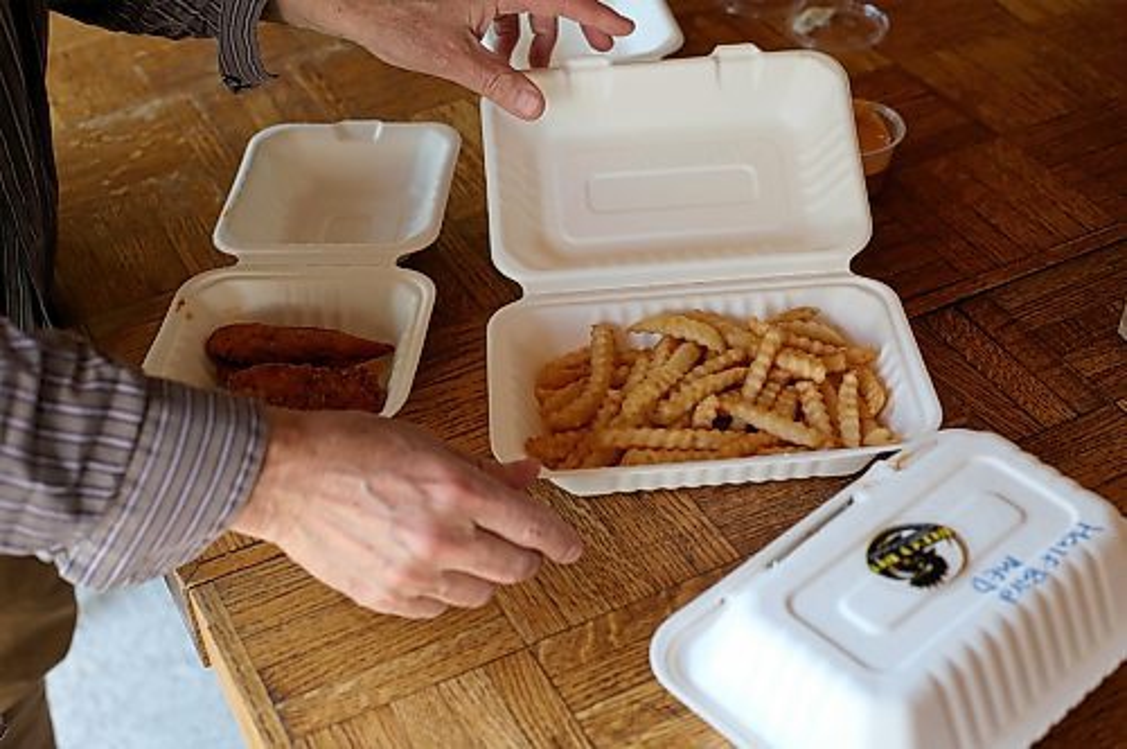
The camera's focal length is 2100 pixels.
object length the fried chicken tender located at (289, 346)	0.11 m
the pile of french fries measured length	0.18 m
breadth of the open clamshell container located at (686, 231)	0.26 m
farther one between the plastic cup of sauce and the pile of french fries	The plastic cup of sauce
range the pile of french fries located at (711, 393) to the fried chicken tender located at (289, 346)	0.25 m
